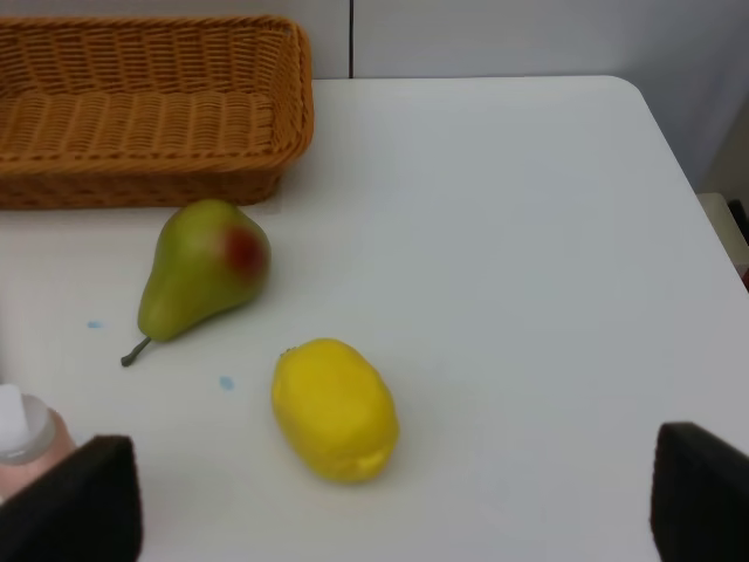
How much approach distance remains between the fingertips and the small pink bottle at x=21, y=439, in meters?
0.142
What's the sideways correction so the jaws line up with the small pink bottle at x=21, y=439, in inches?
5.7 to the left
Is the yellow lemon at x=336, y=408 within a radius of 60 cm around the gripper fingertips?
yes
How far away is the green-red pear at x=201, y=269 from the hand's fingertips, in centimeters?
33.3
